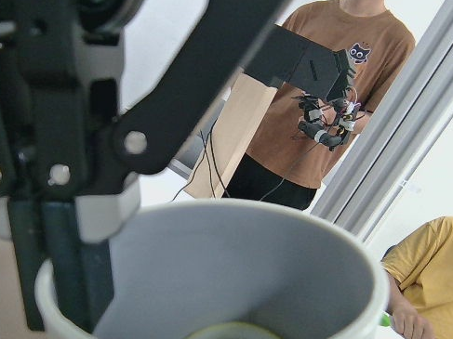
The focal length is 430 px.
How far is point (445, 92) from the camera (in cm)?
45.4
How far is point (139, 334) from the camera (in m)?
0.161
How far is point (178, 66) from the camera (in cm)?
8.7
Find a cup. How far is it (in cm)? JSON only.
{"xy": [199, 264], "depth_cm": 16.7}
